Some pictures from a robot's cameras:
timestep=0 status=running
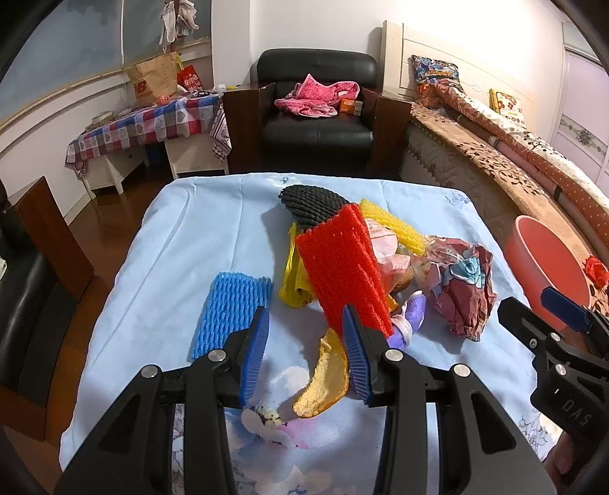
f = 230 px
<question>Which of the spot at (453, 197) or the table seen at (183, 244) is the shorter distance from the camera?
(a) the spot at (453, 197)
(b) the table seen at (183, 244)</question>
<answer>(b)</answer>
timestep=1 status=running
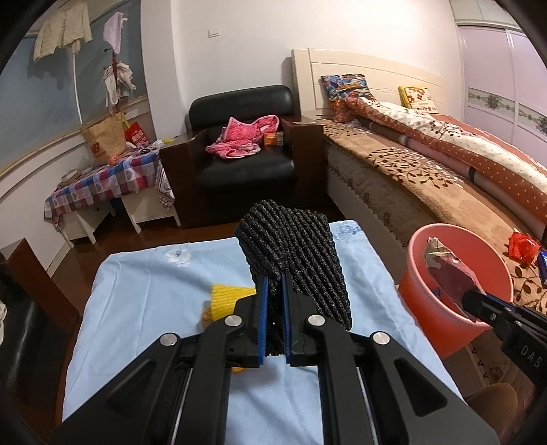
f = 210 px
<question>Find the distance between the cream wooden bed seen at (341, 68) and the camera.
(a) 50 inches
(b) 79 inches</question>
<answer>(a)</answer>
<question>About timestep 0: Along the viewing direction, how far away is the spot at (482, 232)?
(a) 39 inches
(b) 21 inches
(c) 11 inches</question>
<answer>(c)</answer>
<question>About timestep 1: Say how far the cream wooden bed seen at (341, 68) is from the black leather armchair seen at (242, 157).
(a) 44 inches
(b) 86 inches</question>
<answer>(a)</answer>
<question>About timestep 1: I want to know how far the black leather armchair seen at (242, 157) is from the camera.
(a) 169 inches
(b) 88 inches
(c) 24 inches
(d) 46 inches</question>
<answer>(d)</answer>
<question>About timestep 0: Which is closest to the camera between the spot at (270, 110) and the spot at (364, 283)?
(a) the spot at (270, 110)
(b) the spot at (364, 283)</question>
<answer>(b)</answer>
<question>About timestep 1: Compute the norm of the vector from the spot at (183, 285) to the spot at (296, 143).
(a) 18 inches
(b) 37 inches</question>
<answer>(b)</answer>
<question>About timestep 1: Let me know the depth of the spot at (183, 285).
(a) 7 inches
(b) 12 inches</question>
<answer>(b)</answer>
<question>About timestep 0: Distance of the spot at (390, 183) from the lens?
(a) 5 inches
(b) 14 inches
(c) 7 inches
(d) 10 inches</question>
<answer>(b)</answer>
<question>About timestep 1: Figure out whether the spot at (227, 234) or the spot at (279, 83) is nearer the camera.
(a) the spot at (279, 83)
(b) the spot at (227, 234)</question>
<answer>(b)</answer>
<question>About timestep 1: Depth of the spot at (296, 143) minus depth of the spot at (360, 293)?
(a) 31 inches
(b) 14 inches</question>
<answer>(a)</answer>
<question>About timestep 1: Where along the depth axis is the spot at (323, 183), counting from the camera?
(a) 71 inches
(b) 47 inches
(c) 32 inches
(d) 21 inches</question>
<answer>(b)</answer>
